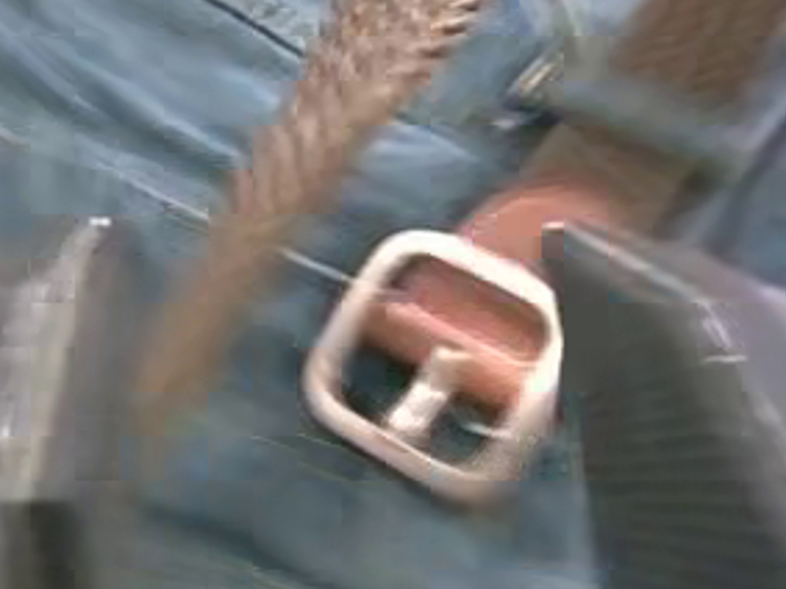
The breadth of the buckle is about 46 mm.
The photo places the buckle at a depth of 192 mm.
